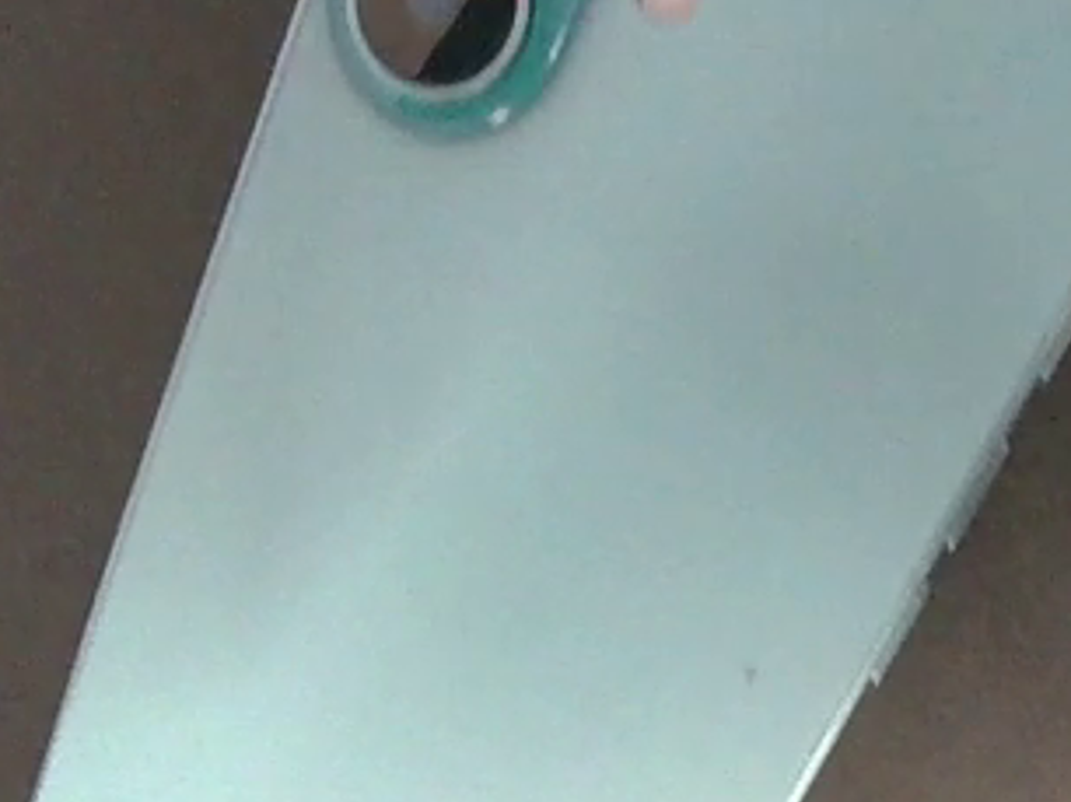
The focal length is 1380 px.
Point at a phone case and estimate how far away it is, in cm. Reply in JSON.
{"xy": [582, 429], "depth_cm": 12.1}
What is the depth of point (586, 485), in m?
0.123
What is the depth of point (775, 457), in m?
0.118
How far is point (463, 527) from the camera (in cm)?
12.6
